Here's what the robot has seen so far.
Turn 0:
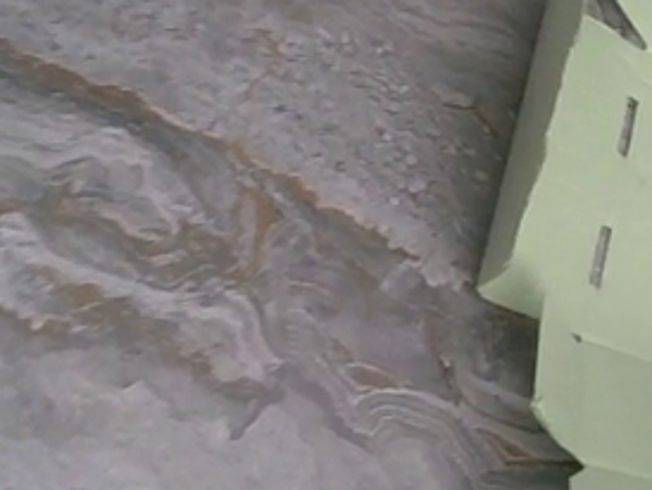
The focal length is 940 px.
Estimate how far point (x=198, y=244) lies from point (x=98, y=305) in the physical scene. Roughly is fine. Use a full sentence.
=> From point (x=98, y=305) to point (x=198, y=244) it is 3 centimetres.
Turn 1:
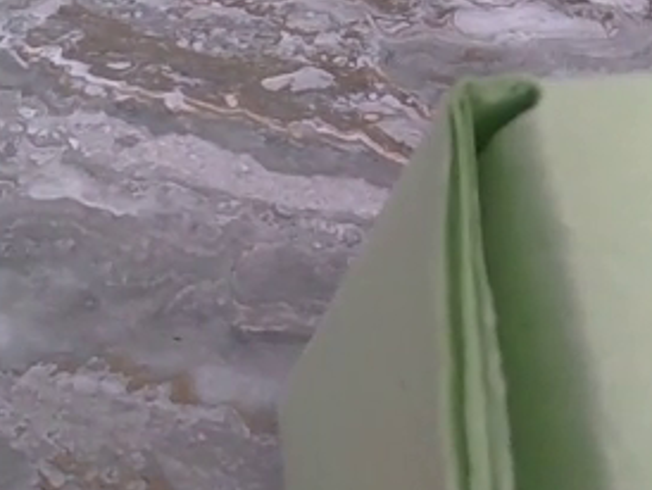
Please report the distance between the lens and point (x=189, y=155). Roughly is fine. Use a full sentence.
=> Point (x=189, y=155) has a depth from the camera of 20 centimetres.
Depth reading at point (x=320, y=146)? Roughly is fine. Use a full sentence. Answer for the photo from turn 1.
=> In camera coordinates, point (x=320, y=146) has a depth of 21 centimetres.
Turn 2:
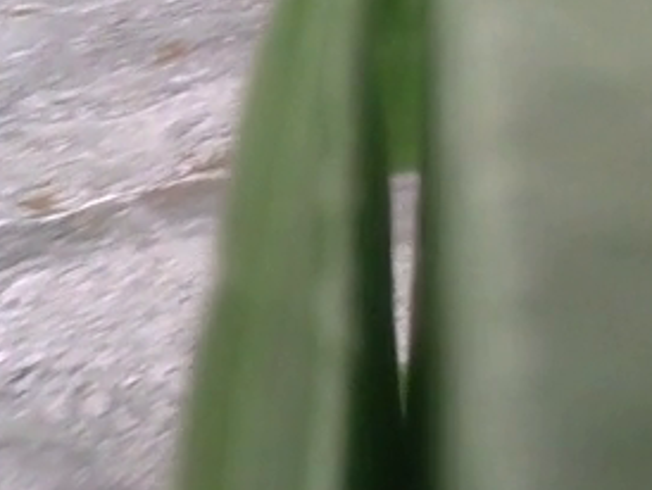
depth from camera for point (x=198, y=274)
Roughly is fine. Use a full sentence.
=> The camera sees point (x=198, y=274) at a depth of 16 centimetres.
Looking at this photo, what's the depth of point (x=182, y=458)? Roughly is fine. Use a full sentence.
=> Along the camera's viewing axis, point (x=182, y=458) is 13 centimetres out.
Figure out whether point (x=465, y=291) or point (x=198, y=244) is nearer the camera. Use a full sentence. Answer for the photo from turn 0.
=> Comparing how far point (x=198, y=244) and point (x=465, y=291) are from the camera, the nearer is point (x=198, y=244).
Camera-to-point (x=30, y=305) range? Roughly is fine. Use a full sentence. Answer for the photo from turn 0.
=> From where the picture was taken, point (x=30, y=305) is about 22 centimetres away.
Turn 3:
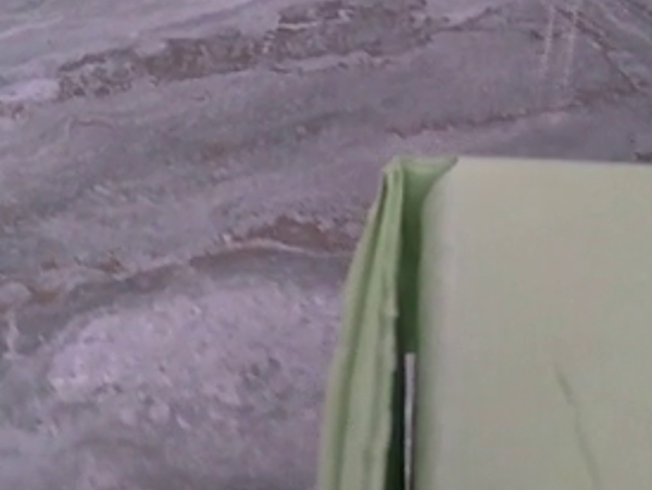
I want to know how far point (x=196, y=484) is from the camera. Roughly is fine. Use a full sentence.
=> Point (x=196, y=484) appears at a camera distance of 16 centimetres.
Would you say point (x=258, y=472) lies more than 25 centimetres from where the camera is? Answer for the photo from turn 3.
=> no
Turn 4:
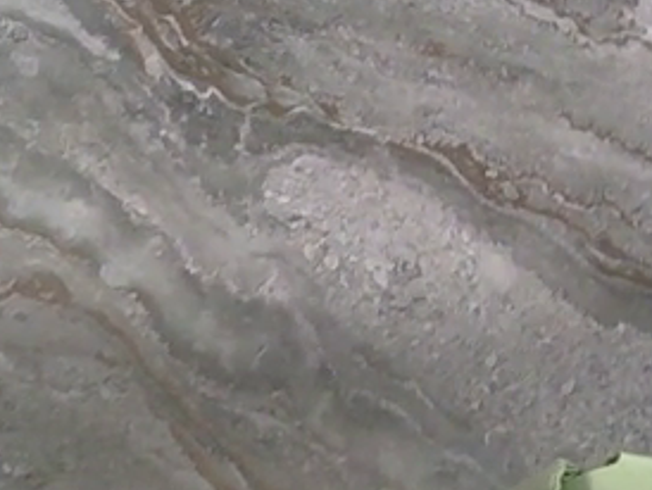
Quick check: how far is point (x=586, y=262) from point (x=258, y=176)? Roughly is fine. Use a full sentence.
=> The segment joining point (x=586, y=262) and point (x=258, y=176) has a length of 10 centimetres.
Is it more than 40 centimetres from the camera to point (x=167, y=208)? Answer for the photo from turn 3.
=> no
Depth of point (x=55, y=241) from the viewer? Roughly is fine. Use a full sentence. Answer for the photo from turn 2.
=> From where the picture was taken, point (x=55, y=241) is about 17 centimetres away.
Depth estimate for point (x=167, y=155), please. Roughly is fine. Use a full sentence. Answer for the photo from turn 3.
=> The z-distance from the camera to point (x=167, y=155) is 24 centimetres.
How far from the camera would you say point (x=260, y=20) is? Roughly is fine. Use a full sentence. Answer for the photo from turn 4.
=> In camera coordinates, point (x=260, y=20) has a depth of 25 centimetres.
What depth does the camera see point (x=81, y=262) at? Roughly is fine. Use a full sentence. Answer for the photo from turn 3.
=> The camera is separated from point (x=81, y=262) by 21 centimetres.
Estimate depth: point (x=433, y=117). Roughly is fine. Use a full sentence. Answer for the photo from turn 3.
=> Along the camera's viewing axis, point (x=433, y=117) is 25 centimetres out.
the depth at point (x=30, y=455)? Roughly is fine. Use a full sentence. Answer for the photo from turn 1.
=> The z-distance from the camera to point (x=30, y=455) is 15 centimetres.
